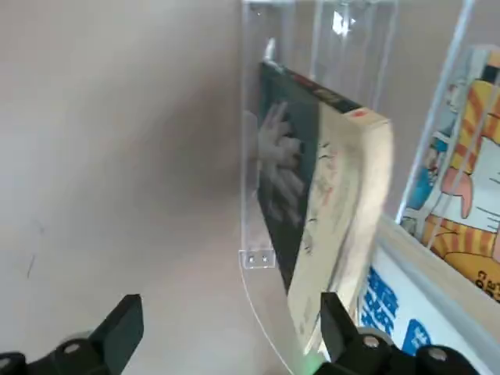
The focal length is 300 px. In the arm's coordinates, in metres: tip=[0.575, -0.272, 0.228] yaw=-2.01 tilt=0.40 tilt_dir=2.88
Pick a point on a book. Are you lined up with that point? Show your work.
Book: pixel (325, 146)
Spot straight below the gripper: (228, 141)
Offset right in the picture ≈ 0.053 m
Offset up in the picture ≈ 0.063 m
Picture right, in the arm's axes = (cos(yaw), sin(yaw)) = (cos(-2.01), sin(-2.01)) = (-0.425, -0.905)
Picture up, in the arm's axes = (-sin(yaw), cos(yaw)) = (0.905, -0.425)
Move = offset right × picture right + offset up × picture up = 0.053 × (-0.425, -0.905) + 0.063 × (0.905, -0.425) = (0.034, -0.075) m
New position = tip + move = (0.575, -0.272) + (0.034, -0.075) = (0.609, -0.347) m
Length of the move = √(0.034² + (-0.075)²) = 0.082 m
Lined up (within 0.02 m)? 0.082 ≥ 0.02, so no
